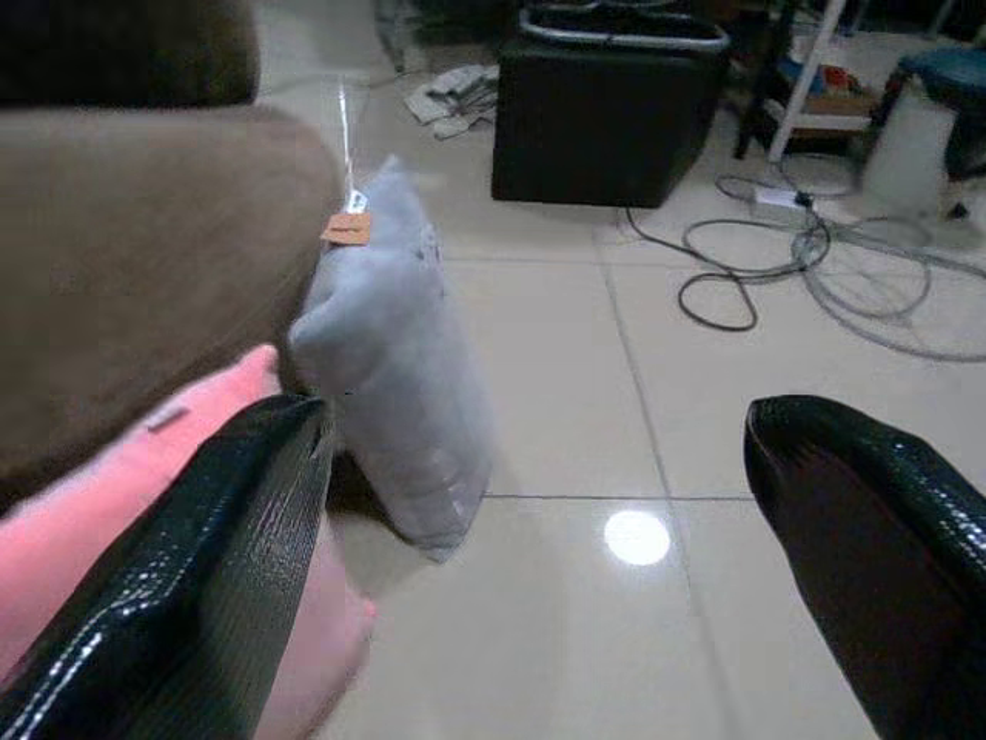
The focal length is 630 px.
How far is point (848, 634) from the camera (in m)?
0.079
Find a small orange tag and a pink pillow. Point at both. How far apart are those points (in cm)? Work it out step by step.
Small orange tag: pixel (347, 230), depth ≈ 56.9 cm
Pink pillow: pixel (56, 535), depth ≈ 32.9 cm
Gap across the image ≈ 23.2 cm
Depth gap = 56.9 - 32.9 = 24.0 cm
Distance = √(gap across the image² + depth gap²) = √(23.2² + 24.0²) = 33.4 cm
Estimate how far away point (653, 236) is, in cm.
128.0
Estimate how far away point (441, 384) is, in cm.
62.4
